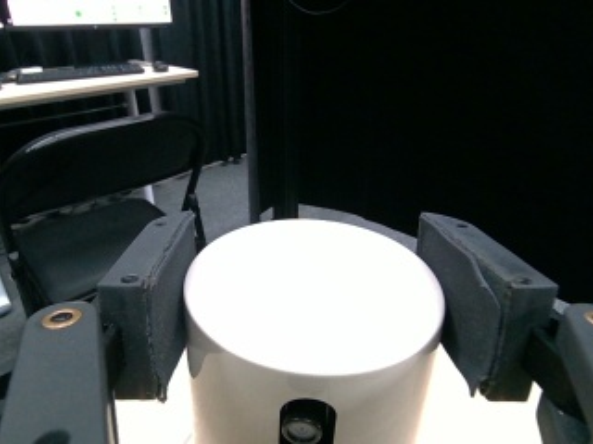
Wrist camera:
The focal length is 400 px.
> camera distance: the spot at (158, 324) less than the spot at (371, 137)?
yes
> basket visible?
no
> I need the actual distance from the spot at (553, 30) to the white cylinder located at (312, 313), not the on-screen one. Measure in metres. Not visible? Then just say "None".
1.11 m
